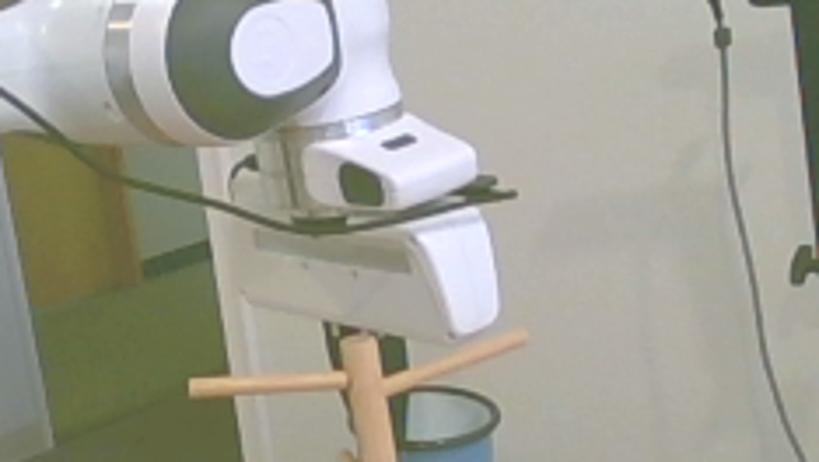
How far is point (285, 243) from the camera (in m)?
0.833
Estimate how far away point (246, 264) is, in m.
0.868
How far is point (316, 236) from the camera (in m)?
0.807
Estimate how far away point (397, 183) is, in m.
0.715
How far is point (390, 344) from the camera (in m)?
0.813
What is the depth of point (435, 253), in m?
0.723
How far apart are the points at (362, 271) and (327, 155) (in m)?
0.075
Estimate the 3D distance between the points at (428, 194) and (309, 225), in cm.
8.6
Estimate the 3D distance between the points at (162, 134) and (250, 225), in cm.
16.0
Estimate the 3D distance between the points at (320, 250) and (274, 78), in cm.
15.2
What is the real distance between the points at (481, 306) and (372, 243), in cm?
7.2
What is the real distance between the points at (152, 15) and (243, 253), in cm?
23.2
